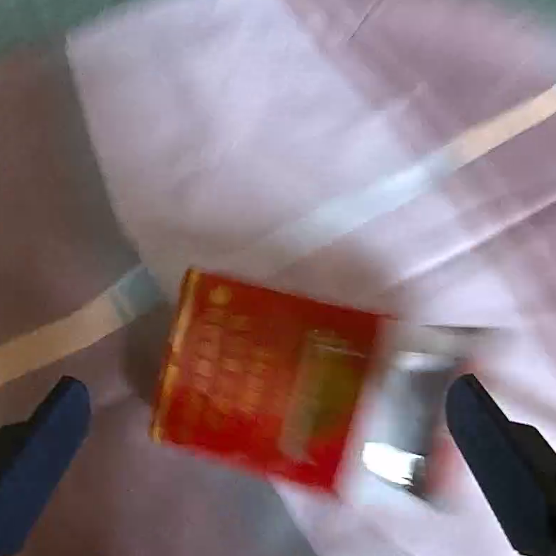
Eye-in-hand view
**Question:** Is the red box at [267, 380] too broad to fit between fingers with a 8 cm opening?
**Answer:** no

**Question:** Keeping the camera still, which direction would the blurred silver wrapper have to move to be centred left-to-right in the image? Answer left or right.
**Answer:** left

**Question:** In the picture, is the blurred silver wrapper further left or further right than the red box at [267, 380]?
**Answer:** right

